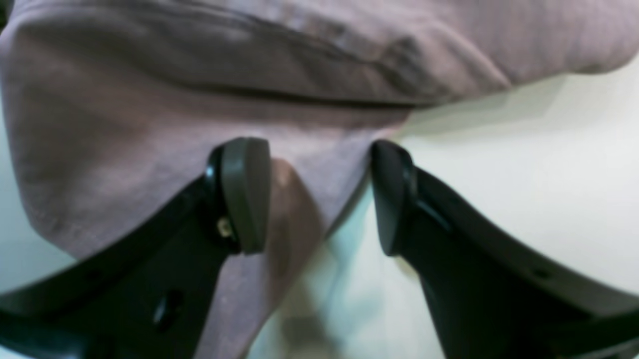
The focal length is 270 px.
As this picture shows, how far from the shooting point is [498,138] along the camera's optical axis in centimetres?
10.8

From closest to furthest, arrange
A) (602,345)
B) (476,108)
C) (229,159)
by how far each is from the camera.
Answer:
(602,345)
(229,159)
(476,108)

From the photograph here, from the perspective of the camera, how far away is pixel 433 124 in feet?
0.355

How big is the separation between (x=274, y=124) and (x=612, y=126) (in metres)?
0.134

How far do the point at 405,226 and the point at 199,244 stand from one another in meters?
0.060

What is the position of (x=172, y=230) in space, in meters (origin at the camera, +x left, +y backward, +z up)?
(0.037, -0.068, -0.013)

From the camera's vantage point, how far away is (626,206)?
4.16 inches

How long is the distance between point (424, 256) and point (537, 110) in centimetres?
7.9

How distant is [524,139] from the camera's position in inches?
4.23

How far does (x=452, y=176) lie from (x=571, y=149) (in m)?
0.047

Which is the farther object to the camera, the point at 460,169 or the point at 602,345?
the point at 460,169

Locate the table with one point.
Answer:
[524,149]

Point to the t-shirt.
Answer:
(249, 75)

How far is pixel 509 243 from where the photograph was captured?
0.061 meters

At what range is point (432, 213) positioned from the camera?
0.074 metres

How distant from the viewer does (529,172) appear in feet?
0.353

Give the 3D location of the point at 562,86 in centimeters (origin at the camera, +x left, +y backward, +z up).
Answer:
(-9.4, -10.5, 3.7)

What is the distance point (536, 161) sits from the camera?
107mm

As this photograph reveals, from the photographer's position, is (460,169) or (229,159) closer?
(229,159)
